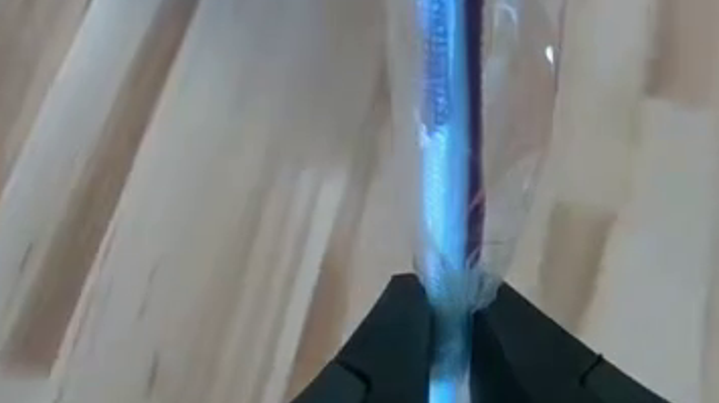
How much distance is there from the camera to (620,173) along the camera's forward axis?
1.021ft

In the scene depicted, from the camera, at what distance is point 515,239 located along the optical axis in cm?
28.5

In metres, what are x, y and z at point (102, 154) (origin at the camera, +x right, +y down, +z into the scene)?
(-0.108, -0.020, 0.278)

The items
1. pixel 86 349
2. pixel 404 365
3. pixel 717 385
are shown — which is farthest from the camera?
pixel 717 385

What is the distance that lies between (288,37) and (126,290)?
13.3 centimetres

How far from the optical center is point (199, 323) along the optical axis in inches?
10.41

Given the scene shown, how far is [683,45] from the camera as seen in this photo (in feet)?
1.11

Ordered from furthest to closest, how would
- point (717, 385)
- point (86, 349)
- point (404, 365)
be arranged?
point (717, 385) > point (86, 349) > point (404, 365)

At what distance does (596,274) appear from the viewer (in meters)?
0.29

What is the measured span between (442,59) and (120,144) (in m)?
0.23

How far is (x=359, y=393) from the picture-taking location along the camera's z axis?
0.219 feet

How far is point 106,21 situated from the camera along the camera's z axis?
0.29 m

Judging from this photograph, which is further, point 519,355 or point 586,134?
point 586,134

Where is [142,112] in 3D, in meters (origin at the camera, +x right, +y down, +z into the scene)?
(-0.093, -0.039, 0.286)

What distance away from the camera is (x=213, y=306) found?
267mm

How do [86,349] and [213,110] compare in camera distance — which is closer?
[86,349]

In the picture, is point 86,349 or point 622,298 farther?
point 622,298

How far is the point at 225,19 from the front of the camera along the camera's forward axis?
304 mm

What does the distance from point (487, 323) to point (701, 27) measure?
0.33m

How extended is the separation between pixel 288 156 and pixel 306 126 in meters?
0.02

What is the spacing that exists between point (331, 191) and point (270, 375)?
0.267ft

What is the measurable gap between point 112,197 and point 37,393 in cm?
8.0

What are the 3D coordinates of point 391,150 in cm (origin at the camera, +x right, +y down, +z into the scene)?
(1.5, -2.3, 29.7)
